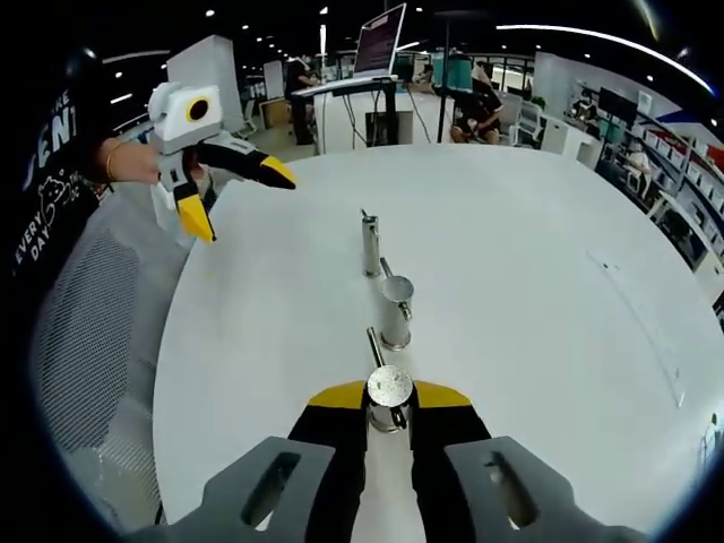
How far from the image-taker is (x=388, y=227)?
0.289m

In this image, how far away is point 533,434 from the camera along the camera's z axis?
0.400 feet

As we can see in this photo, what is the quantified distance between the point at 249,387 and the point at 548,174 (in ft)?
2.280

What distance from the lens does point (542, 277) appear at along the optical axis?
226 millimetres

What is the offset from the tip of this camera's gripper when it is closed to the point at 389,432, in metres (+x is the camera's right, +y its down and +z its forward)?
(0.004, 0.044, 0.013)

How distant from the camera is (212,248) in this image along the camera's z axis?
0.282m

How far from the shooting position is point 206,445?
0.118 meters

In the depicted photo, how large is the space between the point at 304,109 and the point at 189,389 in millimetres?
3544

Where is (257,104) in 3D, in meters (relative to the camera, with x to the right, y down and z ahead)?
(-2.267, -3.250, 3.243)

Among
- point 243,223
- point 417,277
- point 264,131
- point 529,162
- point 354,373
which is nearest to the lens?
point 354,373

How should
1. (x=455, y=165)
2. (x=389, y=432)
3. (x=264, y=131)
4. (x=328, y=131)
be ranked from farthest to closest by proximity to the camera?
(x=264, y=131)
(x=328, y=131)
(x=455, y=165)
(x=389, y=432)

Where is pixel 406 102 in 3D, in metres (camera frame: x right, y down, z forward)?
(0.244, -1.445, 1.601)

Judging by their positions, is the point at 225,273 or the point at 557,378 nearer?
the point at 557,378

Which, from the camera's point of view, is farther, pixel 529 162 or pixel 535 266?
pixel 529 162

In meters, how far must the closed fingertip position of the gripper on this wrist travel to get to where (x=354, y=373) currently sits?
0.050

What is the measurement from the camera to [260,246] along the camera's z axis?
0.276m

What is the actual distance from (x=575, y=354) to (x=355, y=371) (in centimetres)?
20.4

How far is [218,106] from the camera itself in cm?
16.1

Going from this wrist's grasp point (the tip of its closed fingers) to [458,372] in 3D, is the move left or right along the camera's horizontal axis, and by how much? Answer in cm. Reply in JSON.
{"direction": "right", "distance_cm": 5.8}

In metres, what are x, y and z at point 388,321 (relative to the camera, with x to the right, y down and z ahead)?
(0.007, 0.030, 0.156)

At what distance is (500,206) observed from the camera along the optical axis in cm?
32.7

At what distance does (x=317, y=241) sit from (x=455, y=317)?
176mm

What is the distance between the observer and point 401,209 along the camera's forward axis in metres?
0.317

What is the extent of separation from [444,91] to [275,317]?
5.959 feet

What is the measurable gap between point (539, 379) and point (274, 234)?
33.3 cm

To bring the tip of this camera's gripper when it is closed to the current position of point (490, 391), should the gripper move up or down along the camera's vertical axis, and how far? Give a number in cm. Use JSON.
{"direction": "down", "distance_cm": 2.6}
